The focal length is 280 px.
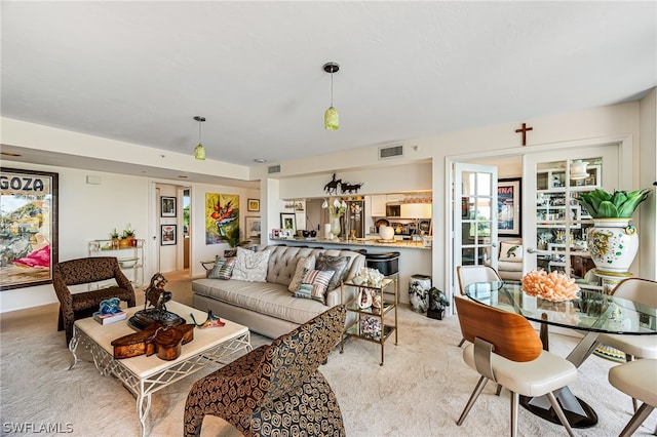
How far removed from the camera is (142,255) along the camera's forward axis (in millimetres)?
5543

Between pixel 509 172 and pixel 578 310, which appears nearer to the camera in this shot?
pixel 578 310

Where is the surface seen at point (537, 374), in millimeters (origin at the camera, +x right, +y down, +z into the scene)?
(1192, 893, 1577)

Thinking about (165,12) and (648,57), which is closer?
(165,12)

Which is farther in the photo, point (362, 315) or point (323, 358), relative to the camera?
point (362, 315)

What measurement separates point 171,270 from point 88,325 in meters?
4.91

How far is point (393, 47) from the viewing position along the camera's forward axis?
1870mm

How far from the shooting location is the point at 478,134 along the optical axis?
140 inches

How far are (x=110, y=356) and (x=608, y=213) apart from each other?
446 cm

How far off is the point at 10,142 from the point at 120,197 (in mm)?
2204

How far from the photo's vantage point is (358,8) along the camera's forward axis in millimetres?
1518

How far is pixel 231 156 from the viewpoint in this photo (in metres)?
5.07

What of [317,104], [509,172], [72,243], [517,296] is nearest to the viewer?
[517,296]

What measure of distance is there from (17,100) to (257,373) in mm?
3505

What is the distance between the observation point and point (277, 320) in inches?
115

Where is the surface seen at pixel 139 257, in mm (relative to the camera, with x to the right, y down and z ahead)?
(-3743, 781, 5461)

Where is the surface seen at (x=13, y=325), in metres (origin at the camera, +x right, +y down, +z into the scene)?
(-4.02, 1.37, 3.53)

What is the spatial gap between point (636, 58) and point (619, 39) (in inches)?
17.3

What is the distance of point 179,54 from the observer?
1.95 metres

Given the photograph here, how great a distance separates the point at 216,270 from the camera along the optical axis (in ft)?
12.8

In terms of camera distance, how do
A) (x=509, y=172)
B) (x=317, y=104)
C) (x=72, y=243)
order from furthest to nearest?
(x=509, y=172)
(x=72, y=243)
(x=317, y=104)

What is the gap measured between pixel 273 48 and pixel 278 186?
4299mm

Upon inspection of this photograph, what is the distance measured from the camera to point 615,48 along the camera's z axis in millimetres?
1918
